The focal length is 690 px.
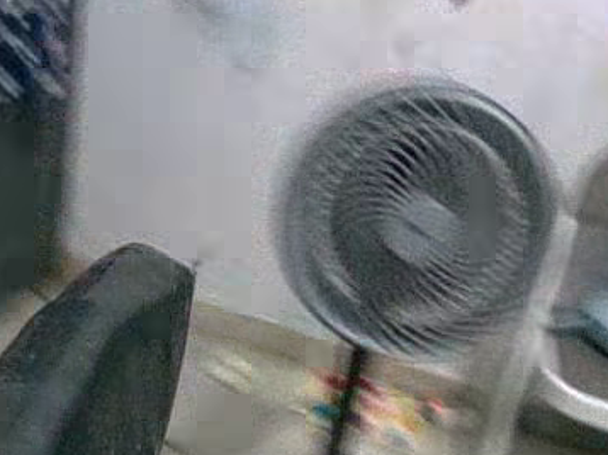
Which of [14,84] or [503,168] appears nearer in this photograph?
[503,168]

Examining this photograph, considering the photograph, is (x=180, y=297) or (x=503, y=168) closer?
(x=180, y=297)

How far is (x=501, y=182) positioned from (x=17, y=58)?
0.87 m

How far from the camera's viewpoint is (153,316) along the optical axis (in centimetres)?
8.1

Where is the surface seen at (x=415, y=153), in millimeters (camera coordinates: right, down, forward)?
(100, -65, 616)

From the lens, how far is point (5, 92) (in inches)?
46.24

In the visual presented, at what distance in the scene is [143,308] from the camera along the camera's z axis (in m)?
0.08

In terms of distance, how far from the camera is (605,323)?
40.76 inches

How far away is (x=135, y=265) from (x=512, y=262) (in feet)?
1.92

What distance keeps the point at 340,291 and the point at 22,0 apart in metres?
0.80

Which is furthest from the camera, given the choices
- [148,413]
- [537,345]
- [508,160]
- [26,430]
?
[537,345]

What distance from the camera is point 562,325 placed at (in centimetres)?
109.2

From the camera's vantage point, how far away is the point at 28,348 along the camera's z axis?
0.224 ft

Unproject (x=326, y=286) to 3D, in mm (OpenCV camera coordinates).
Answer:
(22, 56, 649)

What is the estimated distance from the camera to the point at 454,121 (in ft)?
2.00

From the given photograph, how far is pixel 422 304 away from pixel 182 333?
0.57 meters

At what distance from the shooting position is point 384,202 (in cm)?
62.6

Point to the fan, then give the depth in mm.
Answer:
(415, 219), 615 mm
